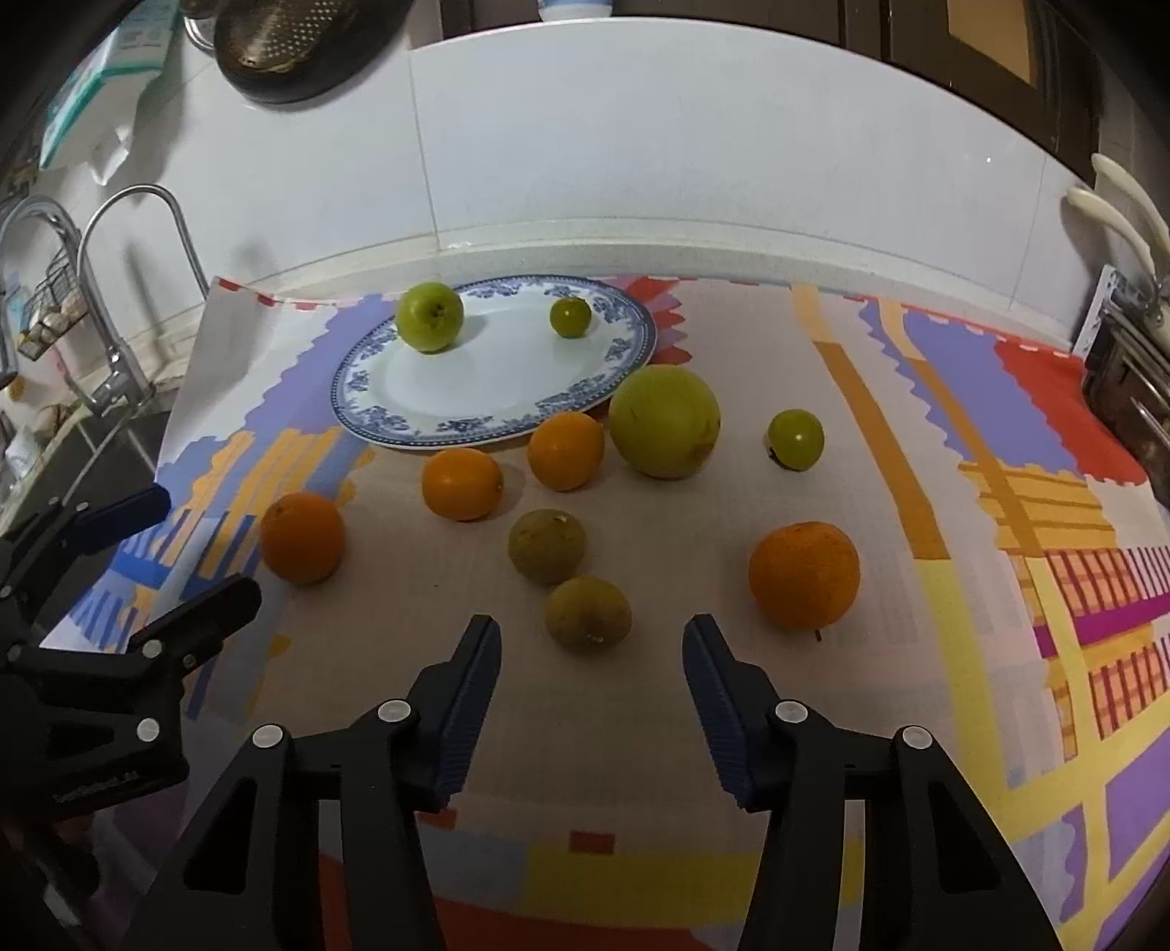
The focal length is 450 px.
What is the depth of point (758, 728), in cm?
7.1
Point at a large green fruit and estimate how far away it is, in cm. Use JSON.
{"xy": [664, 421], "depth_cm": 17.6}
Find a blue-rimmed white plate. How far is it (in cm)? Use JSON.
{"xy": [366, 410], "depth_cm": 23.9}
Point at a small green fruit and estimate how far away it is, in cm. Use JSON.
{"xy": [795, 437], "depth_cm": 19.3}
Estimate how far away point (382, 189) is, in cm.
30.0
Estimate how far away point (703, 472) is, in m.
0.21
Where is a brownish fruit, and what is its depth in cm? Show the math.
Position in the image: (587, 613)
Opposite edges: (545, 625), (629, 603)
Size in the image = √((629 − 545)² + (625 − 603)²) = 87 px
True size ≈ 2.8 cm
Distance = focal length × true size / size in the image = 450 × 2.8 / 87 = 14.5 cm
